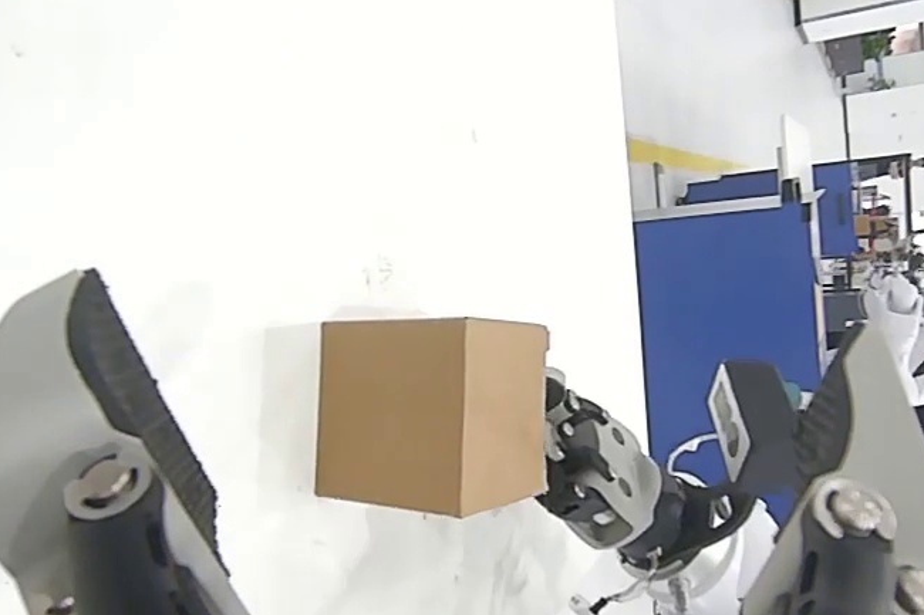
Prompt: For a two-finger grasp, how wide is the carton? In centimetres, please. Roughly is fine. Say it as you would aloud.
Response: Ten centimetres.

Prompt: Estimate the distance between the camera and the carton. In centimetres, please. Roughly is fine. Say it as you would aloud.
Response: Twenty-eight centimetres.

